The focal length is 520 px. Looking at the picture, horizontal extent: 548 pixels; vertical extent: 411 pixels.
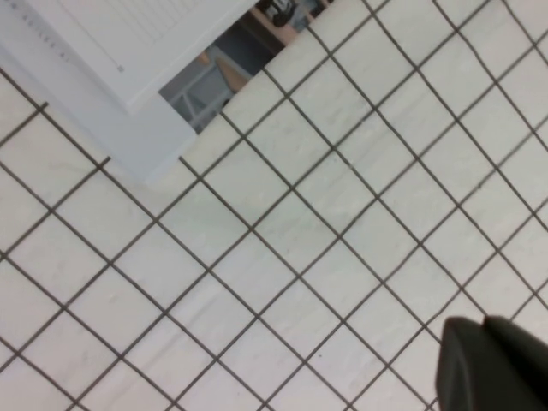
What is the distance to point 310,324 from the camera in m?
0.369

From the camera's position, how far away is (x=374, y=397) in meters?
0.385

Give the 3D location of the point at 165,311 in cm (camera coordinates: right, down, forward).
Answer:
(-7.1, 6.3, 34.6)

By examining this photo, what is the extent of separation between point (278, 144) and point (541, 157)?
0.202m

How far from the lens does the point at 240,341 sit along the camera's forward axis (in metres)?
0.359

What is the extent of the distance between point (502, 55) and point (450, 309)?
189 mm

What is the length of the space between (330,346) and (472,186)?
0.156 meters

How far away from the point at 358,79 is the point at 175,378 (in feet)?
0.782

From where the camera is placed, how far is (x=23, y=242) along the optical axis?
0.325 meters

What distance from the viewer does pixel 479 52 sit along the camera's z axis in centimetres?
37.3

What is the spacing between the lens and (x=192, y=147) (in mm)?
339

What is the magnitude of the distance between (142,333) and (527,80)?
1.073 feet

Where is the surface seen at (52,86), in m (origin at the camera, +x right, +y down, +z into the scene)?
(-0.132, -0.078, 0.314)

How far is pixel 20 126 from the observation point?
0.317 metres

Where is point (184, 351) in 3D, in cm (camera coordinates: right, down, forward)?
(-5.9, 9.1, 35.2)

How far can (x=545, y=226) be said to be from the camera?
1.311 feet

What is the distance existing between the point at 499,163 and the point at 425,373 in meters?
0.166

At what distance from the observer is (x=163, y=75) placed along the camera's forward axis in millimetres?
322
